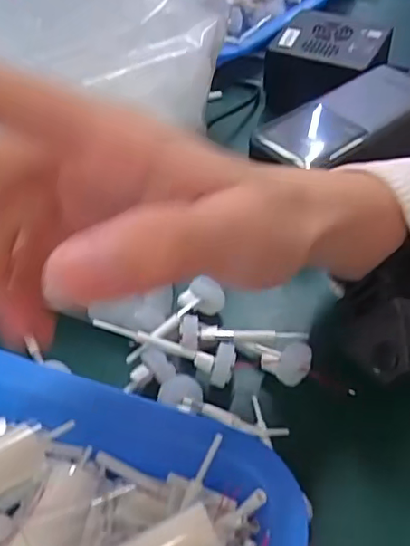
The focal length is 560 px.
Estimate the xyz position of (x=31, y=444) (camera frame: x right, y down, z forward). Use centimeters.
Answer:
(-6.6, 6.5, 21.7)

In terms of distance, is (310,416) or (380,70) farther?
(380,70)

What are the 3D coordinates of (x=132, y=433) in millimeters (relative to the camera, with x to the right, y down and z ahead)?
(-30, 67, 237)

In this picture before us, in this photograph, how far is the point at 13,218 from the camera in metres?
0.186

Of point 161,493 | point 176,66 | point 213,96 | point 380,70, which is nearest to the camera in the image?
point 161,493

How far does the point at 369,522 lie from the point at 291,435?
47 millimetres

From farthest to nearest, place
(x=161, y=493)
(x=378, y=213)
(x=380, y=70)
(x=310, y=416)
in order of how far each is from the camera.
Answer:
(x=380, y=70), (x=310, y=416), (x=161, y=493), (x=378, y=213)

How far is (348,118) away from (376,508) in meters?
0.223

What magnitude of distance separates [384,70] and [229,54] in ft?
0.429

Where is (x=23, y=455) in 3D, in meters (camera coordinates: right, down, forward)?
(-0.069, 0.069, 0.215)

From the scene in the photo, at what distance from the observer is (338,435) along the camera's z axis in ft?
0.825

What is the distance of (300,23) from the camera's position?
0.426 m

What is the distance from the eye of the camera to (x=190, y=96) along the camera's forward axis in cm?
34.2

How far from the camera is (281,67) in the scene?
41.1 cm

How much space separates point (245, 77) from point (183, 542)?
14.80 inches

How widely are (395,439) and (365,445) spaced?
14 millimetres

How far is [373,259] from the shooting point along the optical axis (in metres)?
0.231

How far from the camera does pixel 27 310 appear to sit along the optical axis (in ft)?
0.661

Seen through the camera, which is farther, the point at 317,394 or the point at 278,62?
the point at 278,62

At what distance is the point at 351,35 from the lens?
0.414m

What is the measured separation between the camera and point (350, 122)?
34.2 centimetres

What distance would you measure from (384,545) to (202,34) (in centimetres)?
29.6

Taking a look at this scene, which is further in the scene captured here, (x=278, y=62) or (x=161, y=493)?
(x=278, y=62)
